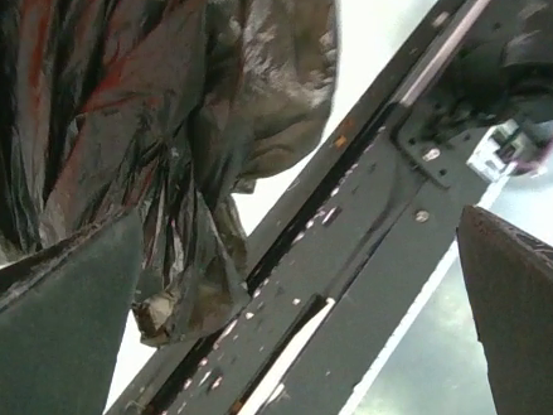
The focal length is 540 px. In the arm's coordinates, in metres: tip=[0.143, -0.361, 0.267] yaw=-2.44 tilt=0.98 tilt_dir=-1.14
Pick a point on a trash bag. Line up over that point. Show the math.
Trash bag: pixel (85, 96)
Where the gripper would land: (172, 195)
Offset right in the image ≈ -0.056 m
Offset up in the image ≈ 0.037 m
Image right, in the arm's axes = (cos(yaw), sin(yaw)) = (cos(-2.44), sin(-2.44)) = (-0.764, -0.645)
Image up, in the arm's axes = (-sin(yaw), cos(yaw)) = (0.645, -0.764)
Move = offset right × image right + offset up × image up = -0.056 × (-0.764, -0.645) + 0.037 × (0.645, -0.764) = (0.067, 0.008) m
New position = tip + move = (0.143, -0.361) + (0.067, 0.008) = (0.210, -0.353) m
Distance to move = √(0.067² + 0.008²) = 0.067 m
Lined up before moving (within 0.02 m)? 0.067 ≥ 0.02, so no
